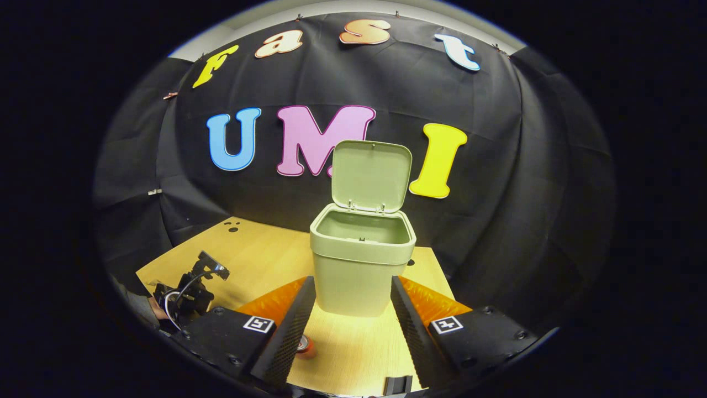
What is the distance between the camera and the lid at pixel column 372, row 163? approximately 42.3 centimeters
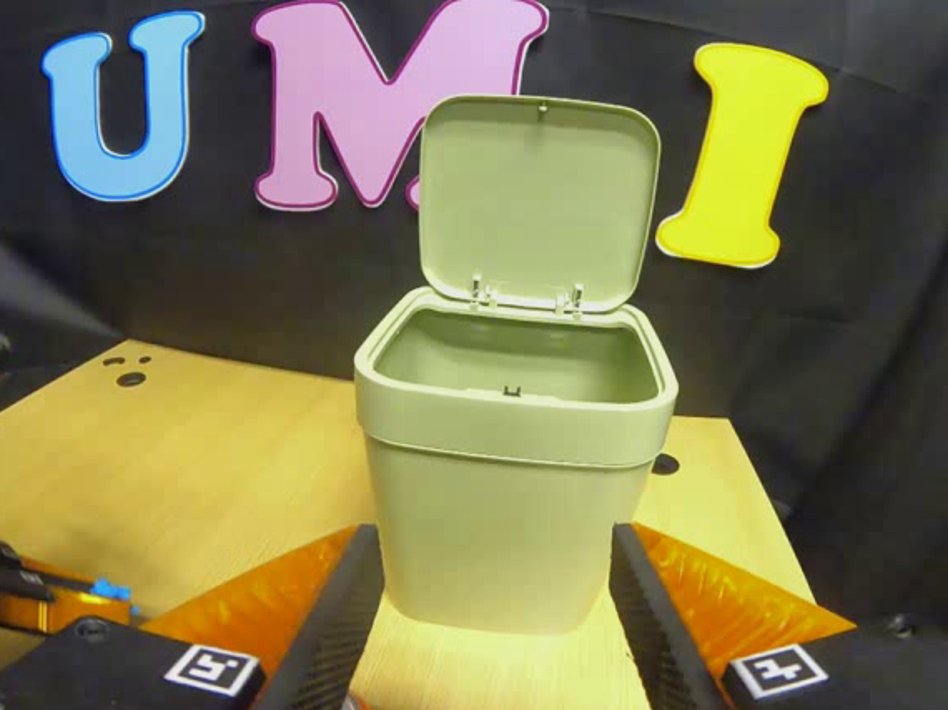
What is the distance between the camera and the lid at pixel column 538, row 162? approximately 41.5 centimeters
